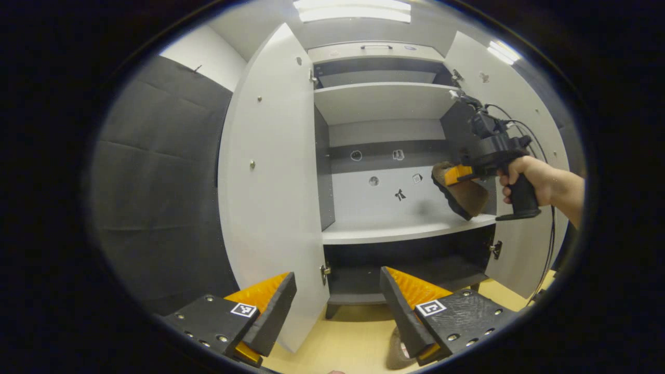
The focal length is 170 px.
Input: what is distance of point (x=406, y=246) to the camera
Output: 52.2 cm.
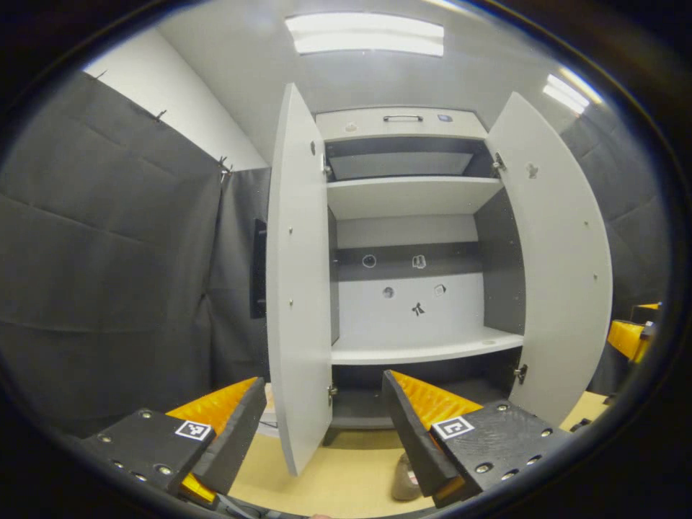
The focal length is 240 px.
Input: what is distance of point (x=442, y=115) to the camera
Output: 61.1 cm.
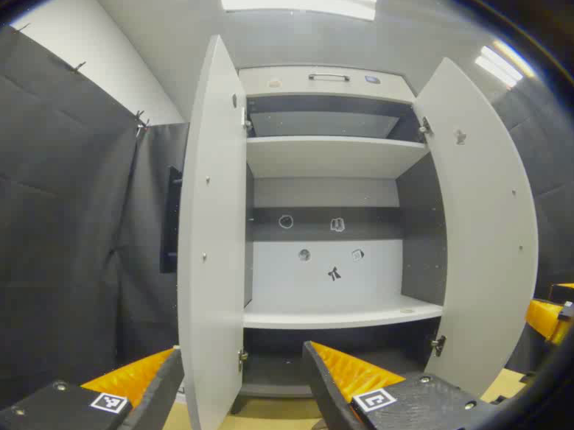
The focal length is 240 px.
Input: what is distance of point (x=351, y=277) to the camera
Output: 68.0 cm.
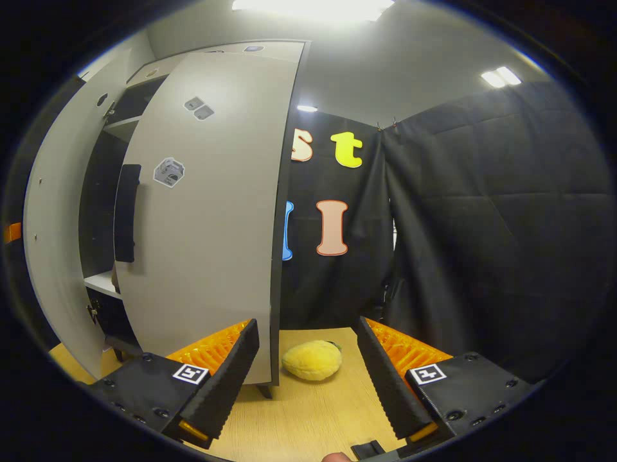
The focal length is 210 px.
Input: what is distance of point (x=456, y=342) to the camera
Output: 54.9 cm.
